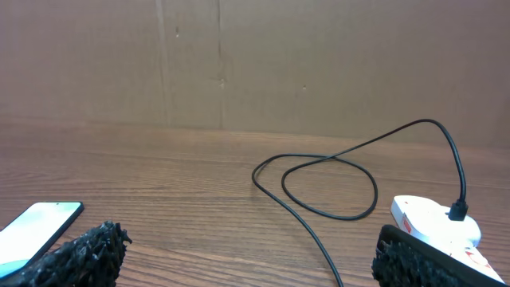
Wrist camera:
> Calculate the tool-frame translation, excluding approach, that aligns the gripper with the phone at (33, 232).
It's 28 cm to the left and 17 cm down.
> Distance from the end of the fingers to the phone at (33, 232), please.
About 37 cm straight-line.
